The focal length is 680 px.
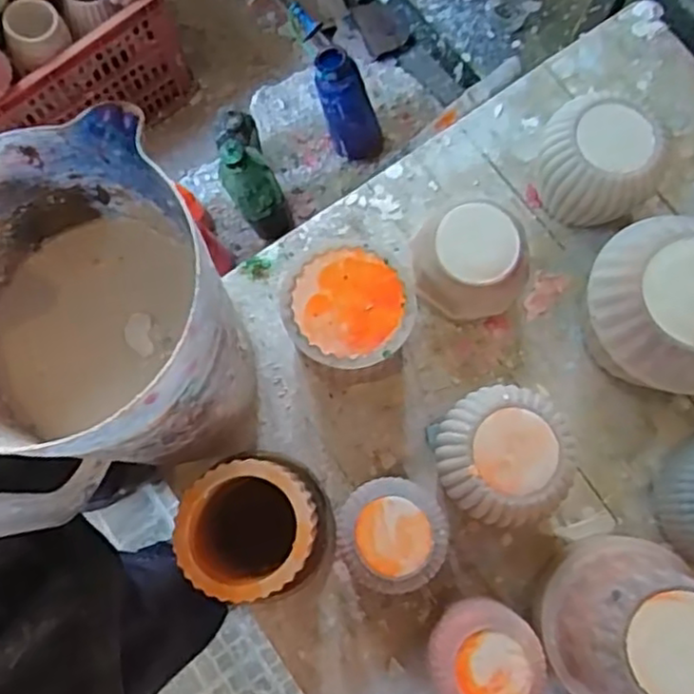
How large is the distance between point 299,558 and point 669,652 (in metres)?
0.223

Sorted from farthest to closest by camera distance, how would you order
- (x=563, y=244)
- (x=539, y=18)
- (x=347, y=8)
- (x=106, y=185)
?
(x=347, y=8), (x=539, y=18), (x=563, y=244), (x=106, y=185)

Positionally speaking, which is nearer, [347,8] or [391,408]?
[391,408]

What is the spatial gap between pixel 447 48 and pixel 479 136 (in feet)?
1.940

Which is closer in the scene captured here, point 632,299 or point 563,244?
point 632,299

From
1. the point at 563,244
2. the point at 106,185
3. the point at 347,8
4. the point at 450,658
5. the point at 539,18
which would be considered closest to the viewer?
the point at 106,185

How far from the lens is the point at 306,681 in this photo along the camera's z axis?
507 millimetres

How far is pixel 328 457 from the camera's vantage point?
0.543 metres

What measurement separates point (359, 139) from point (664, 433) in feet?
1.971

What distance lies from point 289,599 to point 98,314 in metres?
0.258

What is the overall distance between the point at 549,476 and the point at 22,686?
33.0cm

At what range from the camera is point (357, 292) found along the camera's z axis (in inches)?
18.96

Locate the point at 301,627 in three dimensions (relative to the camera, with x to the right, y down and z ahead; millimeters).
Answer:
(-34, 211, 513)

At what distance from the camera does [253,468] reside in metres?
0.433

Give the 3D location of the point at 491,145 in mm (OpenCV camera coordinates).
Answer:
(127, -178, 604)

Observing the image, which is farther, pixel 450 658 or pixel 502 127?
pixel 502 127

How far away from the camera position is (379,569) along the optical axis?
0.445m

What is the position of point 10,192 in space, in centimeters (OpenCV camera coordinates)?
(-18.2, -8.4, 37.0)

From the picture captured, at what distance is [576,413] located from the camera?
0.550m

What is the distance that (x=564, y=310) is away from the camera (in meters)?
0.569

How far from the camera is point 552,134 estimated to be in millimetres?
527

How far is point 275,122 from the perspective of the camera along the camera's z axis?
1.016 meters
